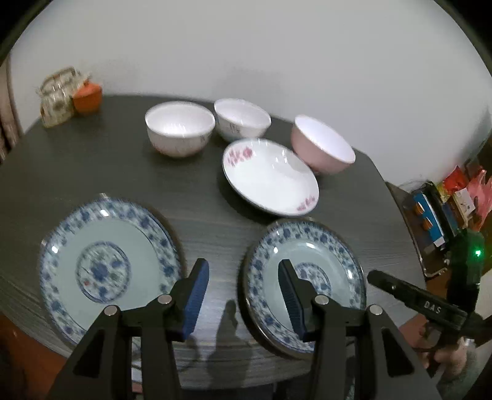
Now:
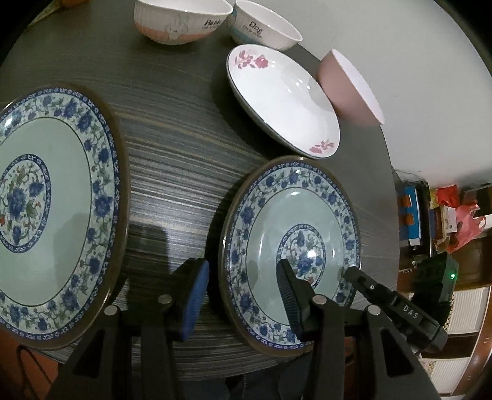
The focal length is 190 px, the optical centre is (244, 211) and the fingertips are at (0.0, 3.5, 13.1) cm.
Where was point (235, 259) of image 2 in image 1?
[255, 292]
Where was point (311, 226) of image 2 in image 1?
[310, 263]
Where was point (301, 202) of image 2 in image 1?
[297, 248]
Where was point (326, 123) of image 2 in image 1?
[307, 182]
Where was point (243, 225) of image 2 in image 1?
[257, 271]
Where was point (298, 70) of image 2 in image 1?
[274, 148]
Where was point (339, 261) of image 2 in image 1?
[343, 283]
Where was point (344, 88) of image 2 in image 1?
[311, 149]
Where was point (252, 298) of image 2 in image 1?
[274, 317]
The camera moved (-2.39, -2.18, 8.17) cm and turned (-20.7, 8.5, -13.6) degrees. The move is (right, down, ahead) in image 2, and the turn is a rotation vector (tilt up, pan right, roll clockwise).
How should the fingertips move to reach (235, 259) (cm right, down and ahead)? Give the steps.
In image 1: (255, 292)
Lens distortion: too large to triangulate
Depth ≈ 13.0 cm
Right of the camera = (x - centre x) * depth / focal length = (235 - 244) * 13.0 / 190 = -0.6 cm
Down from the camera = (y - centre y) * depth / focal length = (259 - 211) * 13.0 / 190 = 3.3 cm
From the fingertips = (right, down, depth) - fingertips = (-0.6, 3.3, 13.0) - (0.0, 3.5, 13.1) = (-0.6, -0.2, -0.1) cm
Between the fingers? yes
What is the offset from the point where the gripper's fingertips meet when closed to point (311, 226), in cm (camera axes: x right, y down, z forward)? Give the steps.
In image 1: (310, 263)
Lens distortion: small
With the camera's turn undone = (310, 263) rotated by (20.7, -8.5, 13.6) degrees = (273, 203)
Parallax in x = 273 - 311 = -38 px
Pixels from centre = 273 - 244 = 29 px
Depth = (focal length * move right - pixels from centre * move ahead) / parallax = (190 * (-2.39) - 29 * 8.17) / (-38) = (-454.1 - 236.93) / (-38) = -691.03 / (-38) = 18.2 cm
Right of the camera ≈ 6.7 cm
Down from the camera ≈ 1.5 cm
From the fingertips = (right, down, depth) - fingertips = (6.7, 1.5, 18.2) - (0.0, 3.5, 13.1) = (6.7, -2.0, 5.1) cm
Between the fingers? no
